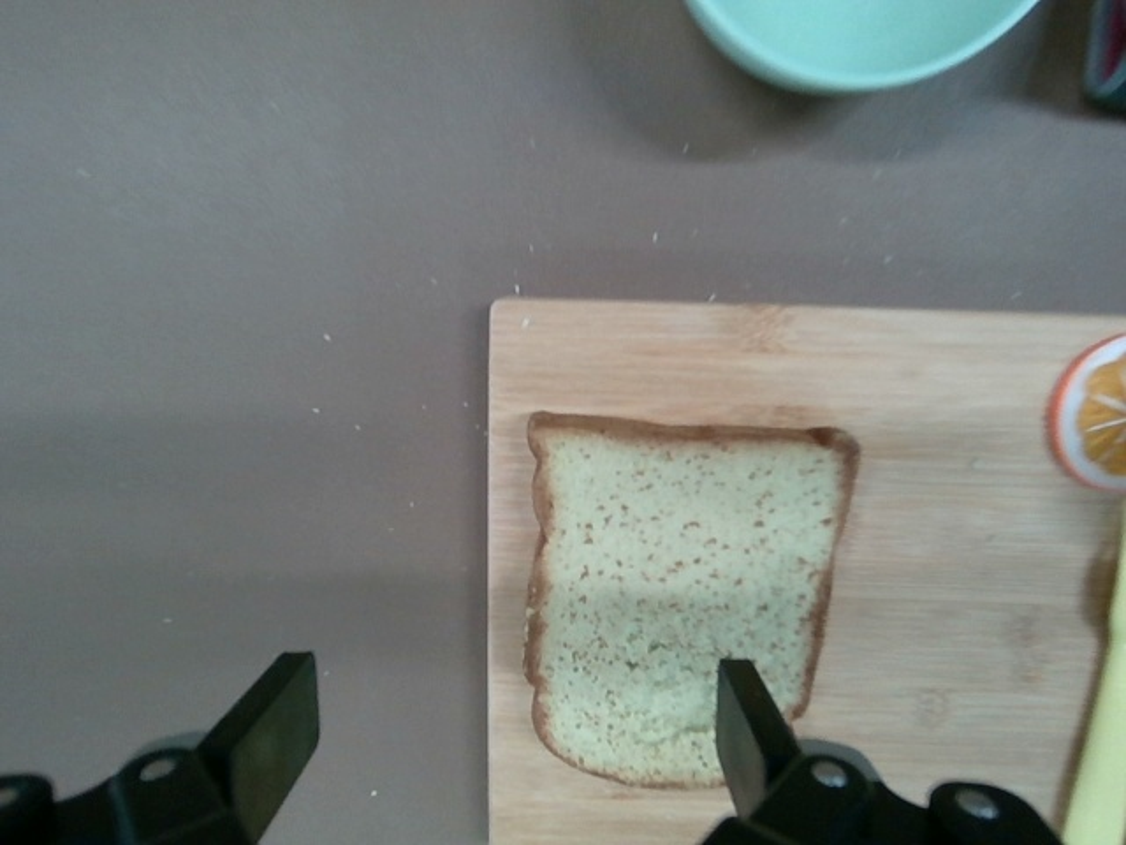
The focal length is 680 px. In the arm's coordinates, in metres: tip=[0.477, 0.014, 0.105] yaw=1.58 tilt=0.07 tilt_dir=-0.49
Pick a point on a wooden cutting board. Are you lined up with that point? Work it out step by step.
Wooden cutting board: pixel (959, 668)
Where the gripper would land: (543, 542)
Error right in the image: about 0.163 m
Error up in the image: about -0.057 m
Image right, in the arm's axes = (cos(yaw), sin(yaw)) = (cos(1.58), sin(1.58)) = (-0.009, 1.000)
Image up, in the arm's axes = (-sin(yaw), cos(yaw)) = (-1.000, -0.009)
Move = error right * image right + error up * image up = 0.163 * (-0.009, 1.000) + (-0.057) * (-1.000, -0.009) = (0.056, 0.164) m
Goal = tip + move = (0.477, 0.014) + (0.056, 0.164) = (0.533, 0.178) m
Distance to move = sqrt(0.056^2 + 0.164^2) = 0.173 m
Lined up (within 0.02 m)? 0.173 >= 0.02, so no
